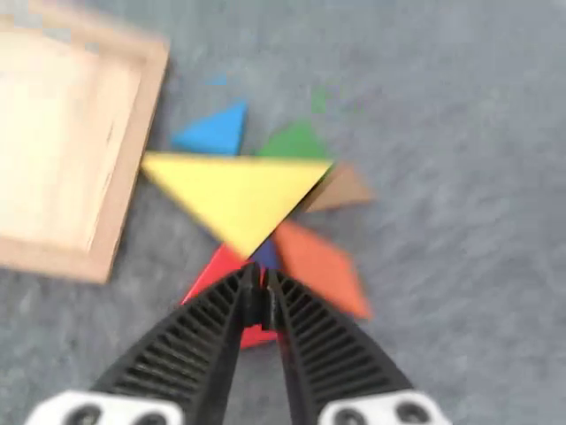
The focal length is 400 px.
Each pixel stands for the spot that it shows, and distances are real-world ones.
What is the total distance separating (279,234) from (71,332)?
10.1cm

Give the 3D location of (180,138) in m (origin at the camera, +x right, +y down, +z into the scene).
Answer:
(-0.057, -0.038, 0.205)

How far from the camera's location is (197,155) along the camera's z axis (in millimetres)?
211

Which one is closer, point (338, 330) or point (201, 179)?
point (338, 330)

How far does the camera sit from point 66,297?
0.17 metres

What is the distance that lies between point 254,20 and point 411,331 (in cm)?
21.4

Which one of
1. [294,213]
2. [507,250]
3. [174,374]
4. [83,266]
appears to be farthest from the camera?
[507,250]

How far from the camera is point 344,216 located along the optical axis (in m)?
0.24

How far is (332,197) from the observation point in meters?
0.23

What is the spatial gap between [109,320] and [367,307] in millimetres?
132

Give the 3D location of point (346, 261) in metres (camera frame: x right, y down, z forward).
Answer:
(0.031, 0.028, 0.227)

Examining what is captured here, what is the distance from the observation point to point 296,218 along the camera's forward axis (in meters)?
0.23

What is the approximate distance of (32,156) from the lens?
0.18 m

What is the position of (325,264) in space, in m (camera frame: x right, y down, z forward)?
(0.019, 0.027, 0.213)

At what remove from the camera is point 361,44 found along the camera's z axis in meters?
0.28

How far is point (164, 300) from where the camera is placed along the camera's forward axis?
7.37 inches

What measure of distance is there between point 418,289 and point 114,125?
192mm

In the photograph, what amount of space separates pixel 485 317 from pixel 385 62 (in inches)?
7.28

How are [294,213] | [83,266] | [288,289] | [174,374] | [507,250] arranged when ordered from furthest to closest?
[507,250] > [294,213] > [83,266] > [288,289] > [174,374]

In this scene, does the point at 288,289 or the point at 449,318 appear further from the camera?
the point at 449,318

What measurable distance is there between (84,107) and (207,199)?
7.4cm

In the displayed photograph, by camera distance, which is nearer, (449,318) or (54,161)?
(54,161)

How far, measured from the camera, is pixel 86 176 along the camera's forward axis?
187 mm
